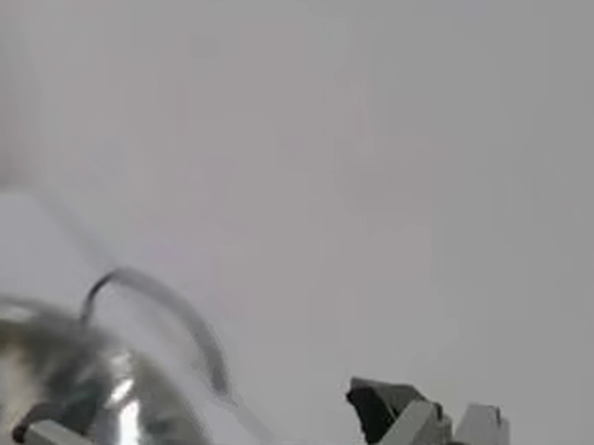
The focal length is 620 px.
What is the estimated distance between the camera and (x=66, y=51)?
682mm

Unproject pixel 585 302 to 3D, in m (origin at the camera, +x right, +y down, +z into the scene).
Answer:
(0.152, 0.044, 0.360)

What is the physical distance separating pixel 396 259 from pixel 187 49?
10.22 inches

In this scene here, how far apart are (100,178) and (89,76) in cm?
11.5

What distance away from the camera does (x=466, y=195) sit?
0.395m

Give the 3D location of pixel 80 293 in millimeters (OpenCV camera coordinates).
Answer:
(-262, 85, 720)

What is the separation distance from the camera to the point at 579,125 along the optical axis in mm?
343

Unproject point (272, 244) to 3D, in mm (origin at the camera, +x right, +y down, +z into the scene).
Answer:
(-22, 19, 529)

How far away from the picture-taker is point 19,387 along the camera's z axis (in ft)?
1.244

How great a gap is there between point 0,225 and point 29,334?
1.567ft

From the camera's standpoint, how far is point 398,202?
432 mm

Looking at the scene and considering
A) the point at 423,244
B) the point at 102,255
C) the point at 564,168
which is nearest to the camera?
the point at 564,168

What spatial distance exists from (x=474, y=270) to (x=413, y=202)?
57 millimetres

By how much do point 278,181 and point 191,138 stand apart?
4.45 inches

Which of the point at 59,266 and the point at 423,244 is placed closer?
the point at 423,244

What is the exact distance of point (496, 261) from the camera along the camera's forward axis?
1.282 feet

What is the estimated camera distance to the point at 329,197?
474mm

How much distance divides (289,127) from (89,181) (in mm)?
338

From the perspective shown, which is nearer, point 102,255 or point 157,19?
point 157,19

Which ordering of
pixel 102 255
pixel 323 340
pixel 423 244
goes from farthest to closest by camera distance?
pixel 102 255 → pixel 323 340 → pixel 423 244

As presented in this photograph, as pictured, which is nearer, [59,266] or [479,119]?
[479,119]

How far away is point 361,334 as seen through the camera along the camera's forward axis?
48.3cm

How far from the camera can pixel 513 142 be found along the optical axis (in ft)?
1.207
